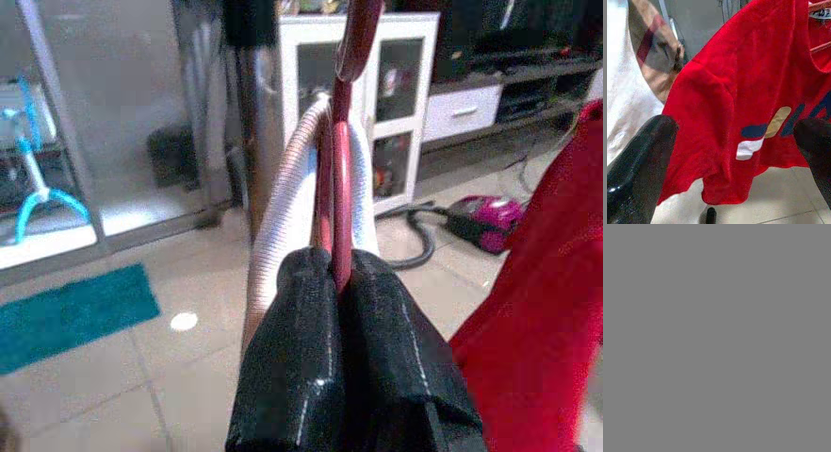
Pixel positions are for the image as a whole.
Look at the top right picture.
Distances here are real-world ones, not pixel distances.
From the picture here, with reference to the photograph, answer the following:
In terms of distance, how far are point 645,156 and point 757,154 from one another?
0.939ft

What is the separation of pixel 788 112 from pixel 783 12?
0.578 feet

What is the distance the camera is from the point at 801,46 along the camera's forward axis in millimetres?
220

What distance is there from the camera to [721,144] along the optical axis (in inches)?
10.18

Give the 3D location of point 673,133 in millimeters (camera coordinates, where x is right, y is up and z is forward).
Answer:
(-23, -11, 97)

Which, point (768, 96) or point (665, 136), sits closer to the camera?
point (665, 136)

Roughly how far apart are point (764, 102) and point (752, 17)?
106 millimetres

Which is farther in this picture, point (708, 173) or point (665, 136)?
point (708, 173)

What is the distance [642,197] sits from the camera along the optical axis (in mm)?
64

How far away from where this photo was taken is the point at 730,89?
209 mm

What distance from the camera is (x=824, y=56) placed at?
266 mm

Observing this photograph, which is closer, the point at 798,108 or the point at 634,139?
the point at 634,139

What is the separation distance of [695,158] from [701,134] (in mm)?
40

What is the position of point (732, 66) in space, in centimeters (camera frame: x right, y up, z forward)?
(1.4, 4.8, 20.1)

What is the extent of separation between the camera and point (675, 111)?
20.9 centimetres

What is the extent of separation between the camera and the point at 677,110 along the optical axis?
0.688 ft

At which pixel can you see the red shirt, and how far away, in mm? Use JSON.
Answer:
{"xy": [759, 93], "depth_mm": 238}

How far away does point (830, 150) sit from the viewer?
0.240 ft
